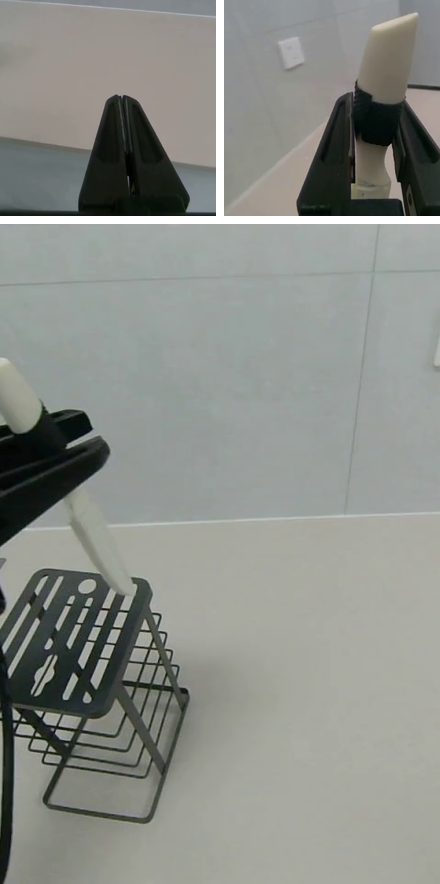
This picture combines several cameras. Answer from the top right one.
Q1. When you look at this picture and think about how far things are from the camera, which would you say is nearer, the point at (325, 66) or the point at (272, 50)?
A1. The point at (272, 50)

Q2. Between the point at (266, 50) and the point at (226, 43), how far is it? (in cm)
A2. 10.6 centimetres

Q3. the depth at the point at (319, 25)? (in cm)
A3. 76.0 centimetres

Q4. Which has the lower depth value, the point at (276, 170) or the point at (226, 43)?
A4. The point at (226, 43)

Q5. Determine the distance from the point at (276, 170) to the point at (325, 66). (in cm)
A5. 41.4 centimetres

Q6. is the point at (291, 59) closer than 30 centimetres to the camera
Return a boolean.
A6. False

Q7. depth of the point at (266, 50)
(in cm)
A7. 61.0 centimetres

